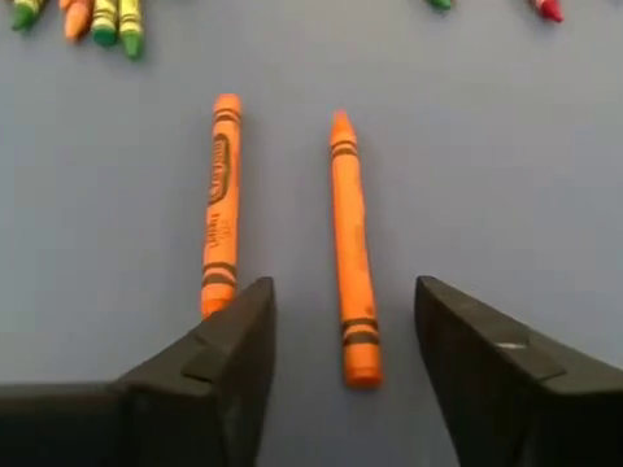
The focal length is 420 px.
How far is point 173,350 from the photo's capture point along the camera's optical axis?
2.68 inches

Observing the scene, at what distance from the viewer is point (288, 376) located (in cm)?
10.2

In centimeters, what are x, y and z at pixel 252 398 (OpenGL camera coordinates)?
(-1.1, -3.1, -7.9)

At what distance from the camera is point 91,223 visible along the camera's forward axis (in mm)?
125

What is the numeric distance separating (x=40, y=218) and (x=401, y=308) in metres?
0.109

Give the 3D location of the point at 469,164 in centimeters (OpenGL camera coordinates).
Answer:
(5.3, 2.3, -14.4)

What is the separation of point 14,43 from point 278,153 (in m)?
0.129

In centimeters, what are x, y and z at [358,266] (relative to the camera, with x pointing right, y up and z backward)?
(1.2, -0.9, -11.1)

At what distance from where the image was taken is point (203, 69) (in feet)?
0.551

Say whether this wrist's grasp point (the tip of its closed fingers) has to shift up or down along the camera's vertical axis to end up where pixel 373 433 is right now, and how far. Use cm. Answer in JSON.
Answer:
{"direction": "down", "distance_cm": 2.7}

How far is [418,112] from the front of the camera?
15.8 centimetres

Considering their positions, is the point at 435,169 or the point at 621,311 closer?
the point at 621,311

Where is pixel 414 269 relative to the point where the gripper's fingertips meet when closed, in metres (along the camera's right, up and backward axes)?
(0.021, 0.008, -0.011)

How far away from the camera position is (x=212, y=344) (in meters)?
0.070

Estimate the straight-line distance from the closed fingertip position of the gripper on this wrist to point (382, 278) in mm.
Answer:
16

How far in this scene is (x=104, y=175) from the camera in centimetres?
13.5

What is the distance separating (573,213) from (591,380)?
90 millimetres

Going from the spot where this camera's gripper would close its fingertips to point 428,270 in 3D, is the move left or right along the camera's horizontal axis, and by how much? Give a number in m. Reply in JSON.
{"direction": "right", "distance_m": 0.025}

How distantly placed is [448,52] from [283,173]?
0.321 ft

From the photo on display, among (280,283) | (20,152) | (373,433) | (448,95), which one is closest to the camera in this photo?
(373,433)

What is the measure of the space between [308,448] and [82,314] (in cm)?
6.6

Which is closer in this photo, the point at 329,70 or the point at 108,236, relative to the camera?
the point at 108,236

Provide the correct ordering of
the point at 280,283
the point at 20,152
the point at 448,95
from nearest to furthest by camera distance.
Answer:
the point at 280,283, the point at 20,152, the point at 448,95

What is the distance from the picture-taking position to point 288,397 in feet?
0.327

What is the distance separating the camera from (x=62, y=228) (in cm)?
12.3

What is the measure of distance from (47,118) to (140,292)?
0.084 metres

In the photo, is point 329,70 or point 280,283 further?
point 329,70
